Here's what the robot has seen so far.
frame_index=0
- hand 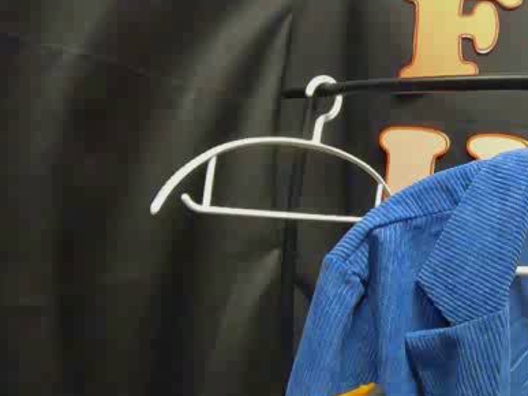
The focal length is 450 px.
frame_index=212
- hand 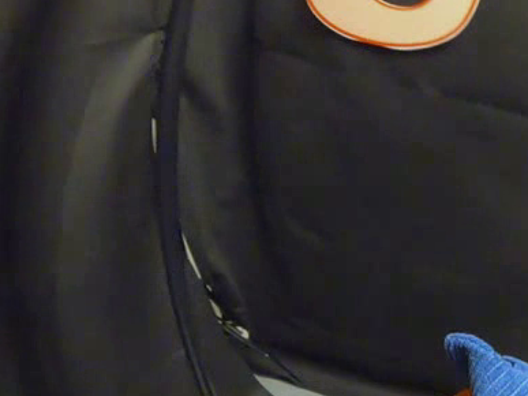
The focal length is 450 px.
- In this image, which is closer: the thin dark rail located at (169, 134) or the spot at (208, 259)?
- The thin dark rail located at (169, 134)
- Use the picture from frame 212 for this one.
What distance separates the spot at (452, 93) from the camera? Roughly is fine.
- 60 centimeters
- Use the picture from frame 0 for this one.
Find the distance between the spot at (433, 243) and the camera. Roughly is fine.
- 28 centimeters
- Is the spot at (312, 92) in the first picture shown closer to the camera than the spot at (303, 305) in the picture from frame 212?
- Yes
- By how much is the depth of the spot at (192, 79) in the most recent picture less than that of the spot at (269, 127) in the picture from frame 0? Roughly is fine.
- 28 centimeters
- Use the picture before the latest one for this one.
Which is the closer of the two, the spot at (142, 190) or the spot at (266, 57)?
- The spot at (142, 190)
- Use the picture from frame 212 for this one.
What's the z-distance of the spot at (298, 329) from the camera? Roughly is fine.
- 100 centimeters
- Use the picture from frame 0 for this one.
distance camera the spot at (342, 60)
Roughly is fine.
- 98 centimeters
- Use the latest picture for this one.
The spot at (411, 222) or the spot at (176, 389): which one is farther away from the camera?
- The spot at (176, 389)
